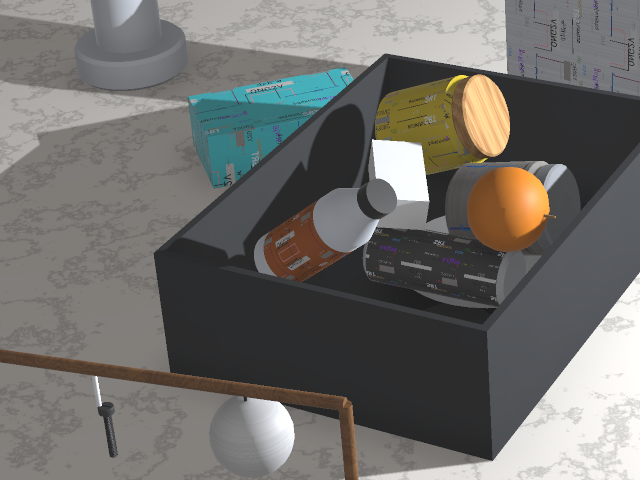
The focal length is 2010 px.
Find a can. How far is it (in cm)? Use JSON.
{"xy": [442, 264], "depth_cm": 169.8}
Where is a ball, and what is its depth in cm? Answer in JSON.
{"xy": [251, 436], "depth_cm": 131.0}
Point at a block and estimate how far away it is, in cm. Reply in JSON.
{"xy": [404, 180], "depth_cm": 173.6}
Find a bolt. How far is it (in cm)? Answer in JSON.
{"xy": [107, 413], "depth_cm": 136.5}
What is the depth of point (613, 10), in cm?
192.0
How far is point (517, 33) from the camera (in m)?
2.009
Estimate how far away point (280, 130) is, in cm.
196.0
